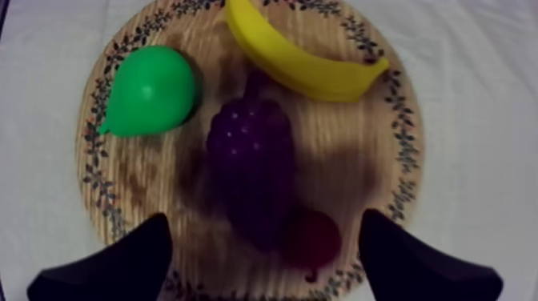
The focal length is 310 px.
the small red fruit at (312,238) span across:
1.7 inches
the small red fruit at (312,238) camera depth:
8.5 inches
line length the small red fruit at (312,238) to the banana at (304,59):
5.1 inches
